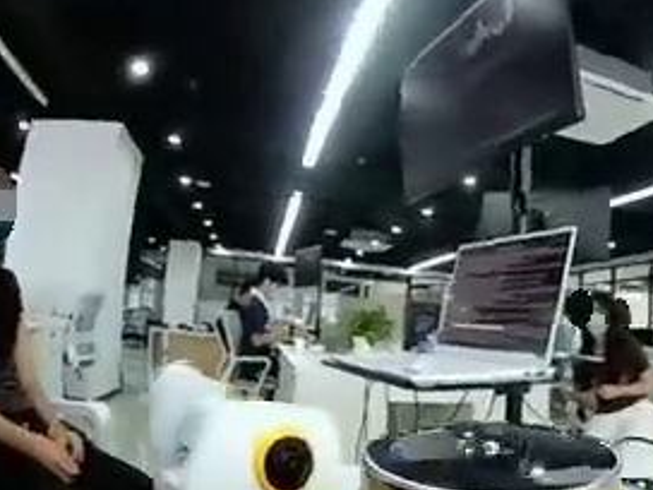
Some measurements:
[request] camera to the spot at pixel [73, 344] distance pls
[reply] 368 centimeters
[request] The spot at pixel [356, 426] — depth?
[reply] 202 centimeters
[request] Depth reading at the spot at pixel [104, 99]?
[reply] 482 centimeters
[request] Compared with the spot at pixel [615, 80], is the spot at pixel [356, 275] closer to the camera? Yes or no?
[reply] no
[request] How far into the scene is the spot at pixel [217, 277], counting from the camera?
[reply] 686 centimeters
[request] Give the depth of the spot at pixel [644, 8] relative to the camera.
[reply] 241 centimeters
